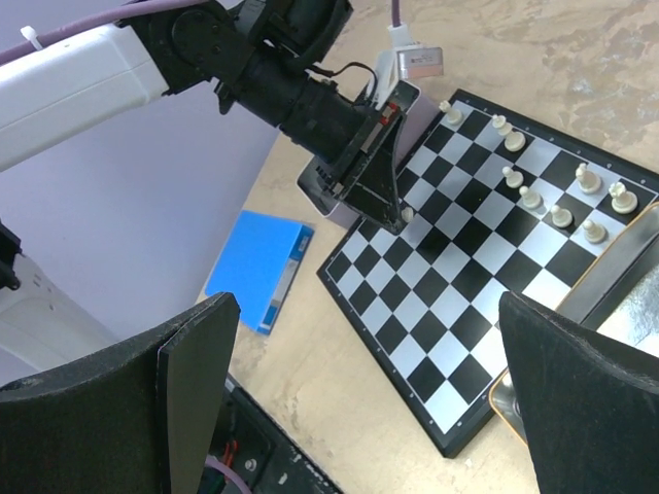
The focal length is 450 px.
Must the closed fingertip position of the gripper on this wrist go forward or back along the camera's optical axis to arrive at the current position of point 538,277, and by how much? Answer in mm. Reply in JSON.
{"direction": "forward", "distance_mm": 210}

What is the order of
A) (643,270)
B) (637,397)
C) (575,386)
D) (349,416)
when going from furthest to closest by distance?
(349,416) → (643,270) → (575,386) → (637,397)

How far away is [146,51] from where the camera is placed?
1.066 ft

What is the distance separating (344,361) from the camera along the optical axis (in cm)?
50.4

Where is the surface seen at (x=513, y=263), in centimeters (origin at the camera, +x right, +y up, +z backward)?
(16.1, -1.5, -37.9)

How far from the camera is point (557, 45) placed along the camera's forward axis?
0.452 m

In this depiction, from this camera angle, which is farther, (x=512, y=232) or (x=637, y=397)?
(x=512, y=232)

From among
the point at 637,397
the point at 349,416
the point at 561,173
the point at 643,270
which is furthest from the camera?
the point at 349,416

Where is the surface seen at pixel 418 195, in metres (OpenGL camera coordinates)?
(0.100, 0.058, -0.494)

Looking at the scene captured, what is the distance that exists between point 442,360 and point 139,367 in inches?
13.56

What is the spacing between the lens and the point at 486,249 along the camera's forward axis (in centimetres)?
40.4

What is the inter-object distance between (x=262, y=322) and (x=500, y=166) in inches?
14.55

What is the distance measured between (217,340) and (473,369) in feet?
0.966

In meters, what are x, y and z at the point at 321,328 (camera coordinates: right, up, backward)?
(-0.008, -0.100, -0.551)

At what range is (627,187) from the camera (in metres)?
0.331

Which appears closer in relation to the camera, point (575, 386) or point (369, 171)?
point (575, 386)

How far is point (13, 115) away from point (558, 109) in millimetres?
451

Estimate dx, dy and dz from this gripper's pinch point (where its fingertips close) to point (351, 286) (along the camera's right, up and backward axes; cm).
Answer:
(1.4, -2.8, -36.7)

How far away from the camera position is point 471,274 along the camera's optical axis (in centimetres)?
40.7

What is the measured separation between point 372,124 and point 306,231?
0.269 metres

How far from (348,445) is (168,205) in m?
0.510

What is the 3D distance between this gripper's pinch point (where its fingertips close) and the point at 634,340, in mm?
261

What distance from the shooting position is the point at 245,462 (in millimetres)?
546

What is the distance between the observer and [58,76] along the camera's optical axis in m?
0.315

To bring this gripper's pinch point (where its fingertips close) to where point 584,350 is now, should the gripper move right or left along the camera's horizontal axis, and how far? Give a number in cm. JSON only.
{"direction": "right", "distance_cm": 4.0}

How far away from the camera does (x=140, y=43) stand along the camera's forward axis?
12.63 inches

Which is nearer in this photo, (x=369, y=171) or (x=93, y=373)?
(x=93, y=373)
